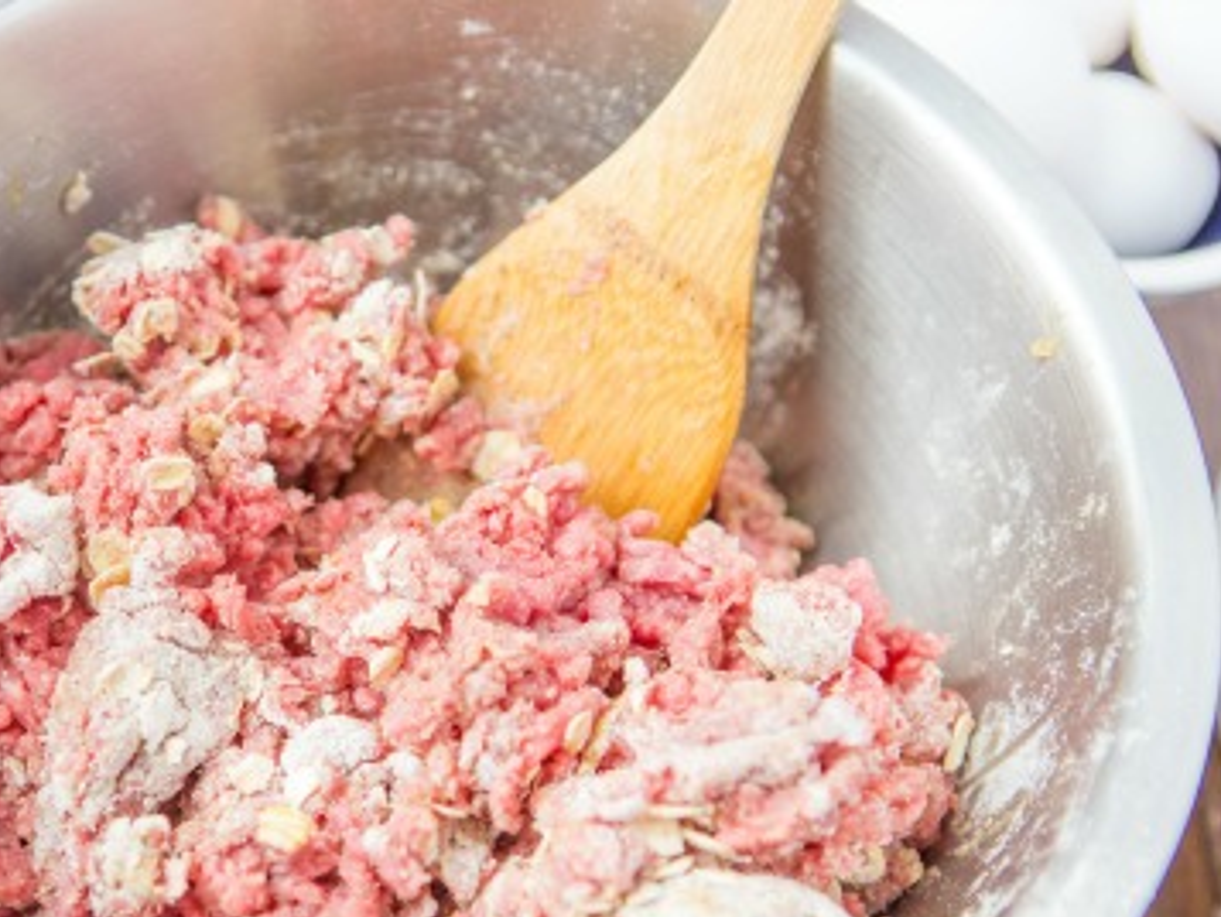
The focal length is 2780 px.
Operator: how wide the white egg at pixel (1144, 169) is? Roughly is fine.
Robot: 38 millimetres
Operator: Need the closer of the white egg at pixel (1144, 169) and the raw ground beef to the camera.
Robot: the raw ground beef
